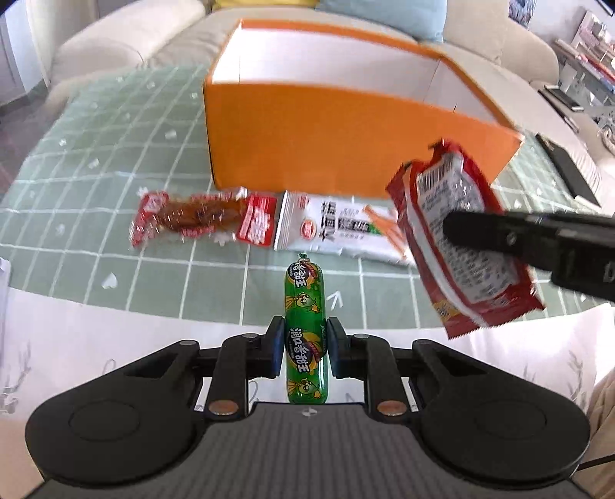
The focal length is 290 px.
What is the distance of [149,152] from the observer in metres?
0.281

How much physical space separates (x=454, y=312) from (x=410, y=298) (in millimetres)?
102

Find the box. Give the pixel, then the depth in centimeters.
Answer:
[346,134], 21.2 centimeters

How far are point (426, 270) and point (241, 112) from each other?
165 millimetres

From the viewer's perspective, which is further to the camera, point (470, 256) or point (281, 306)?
point (281, 306)

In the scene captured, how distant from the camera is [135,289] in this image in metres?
0.204

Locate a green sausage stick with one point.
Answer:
(305, 303)

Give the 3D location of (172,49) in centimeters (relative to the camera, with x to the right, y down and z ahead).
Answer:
(-30.6, -46.3, 46.2)

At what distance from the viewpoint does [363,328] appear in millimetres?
217

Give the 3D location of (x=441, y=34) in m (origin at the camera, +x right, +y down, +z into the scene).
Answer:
(0.468, -0.783, 0.697)

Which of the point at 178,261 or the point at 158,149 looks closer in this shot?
the point at 178,261

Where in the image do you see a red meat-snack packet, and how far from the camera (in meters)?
(200, 218), 0.230 meters

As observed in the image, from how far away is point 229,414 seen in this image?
5.9cm

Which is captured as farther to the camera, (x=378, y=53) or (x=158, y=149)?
(x=378, y=53)

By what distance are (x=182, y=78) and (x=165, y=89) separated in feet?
0.141

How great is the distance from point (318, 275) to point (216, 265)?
107mm

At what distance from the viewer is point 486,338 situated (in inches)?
8.85

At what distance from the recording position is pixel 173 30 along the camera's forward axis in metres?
0.535

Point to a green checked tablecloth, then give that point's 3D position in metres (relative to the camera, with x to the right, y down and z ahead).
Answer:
(115, 153), at (-0.236, -0.126, 0.275)

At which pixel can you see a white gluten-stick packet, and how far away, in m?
(338,230), 0.247 m

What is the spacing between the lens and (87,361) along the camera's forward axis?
0.544 feet

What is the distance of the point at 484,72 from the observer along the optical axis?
64.4 centimetres
